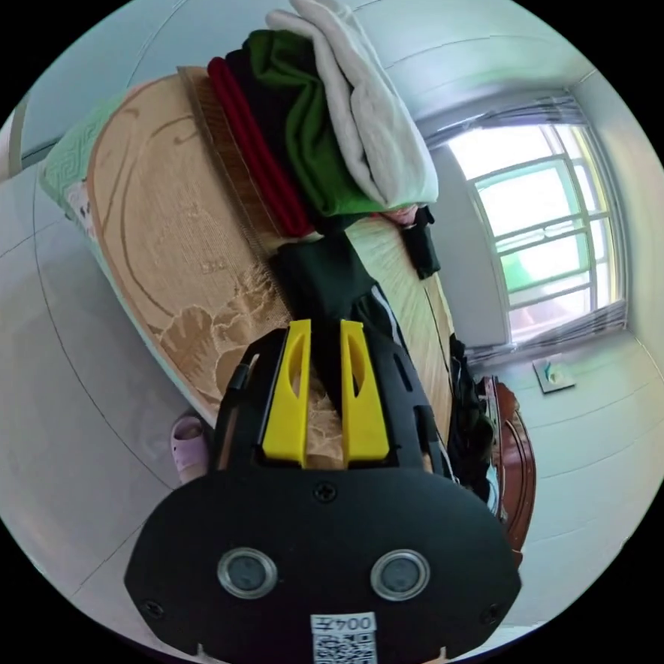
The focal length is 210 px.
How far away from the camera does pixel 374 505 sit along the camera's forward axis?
0.144ft

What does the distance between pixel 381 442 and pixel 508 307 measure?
3.084 metres

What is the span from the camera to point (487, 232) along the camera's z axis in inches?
73.75

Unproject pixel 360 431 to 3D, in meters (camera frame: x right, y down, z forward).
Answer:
(0.010, 0.035, 0.070)

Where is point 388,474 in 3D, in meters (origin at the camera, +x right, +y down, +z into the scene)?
(0.016, 0.040, 0.051)

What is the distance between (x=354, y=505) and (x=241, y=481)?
0.031 meters

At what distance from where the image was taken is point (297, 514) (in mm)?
42

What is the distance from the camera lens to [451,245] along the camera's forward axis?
2.081m

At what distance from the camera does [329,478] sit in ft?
0.164

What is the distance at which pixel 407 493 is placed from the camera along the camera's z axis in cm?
4.6

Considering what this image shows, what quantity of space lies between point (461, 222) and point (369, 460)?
2665mm

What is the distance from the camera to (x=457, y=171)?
1.659 metres

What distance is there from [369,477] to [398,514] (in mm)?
13

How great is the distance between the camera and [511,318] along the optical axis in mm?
2256

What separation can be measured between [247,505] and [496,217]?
2.929m

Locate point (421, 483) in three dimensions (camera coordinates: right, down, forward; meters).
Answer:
(0.026, 0.043, 0.048)

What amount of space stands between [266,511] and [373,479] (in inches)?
1.18

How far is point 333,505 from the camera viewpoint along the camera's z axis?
0.145 ft
